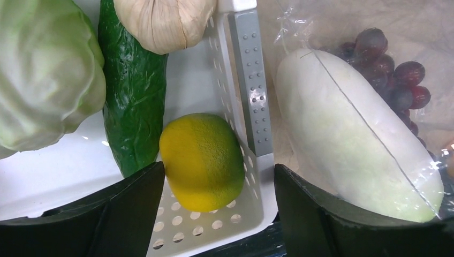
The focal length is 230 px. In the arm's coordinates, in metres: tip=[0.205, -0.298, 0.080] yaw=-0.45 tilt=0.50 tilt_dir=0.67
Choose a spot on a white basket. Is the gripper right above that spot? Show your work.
White basket: at (49, 176)
Spot straight below the gripper: (217, 165)
Gap right in the image ≈ -0.135 m
Gap up in the image ≈ -0.034 m
Image right, in the arm's axes = (cos(yaw), sin(yaw)) = (cos(-0.45), sin(-0.45)) = (0.900, -0.435)
Image up, in the arm's axes = (-sin(yaw), cos(yaw)) = (0.435, 0.900)
Move = gap right × image right + gap up × image up = -0.135 × (0.900, -0.435) + (-0.034) × (0.435, 0.900) = (-0.136, 0.028) m
New position = tip + move = (0.205, -0.298) + (-0.136, 0.028) = (0.069, -0.270) m
Distance to move = √((-0.136)² + 0.028²) = 0.139 m
Lined up (within 0.02 m)? 0.139 ≥ 0.02, so no
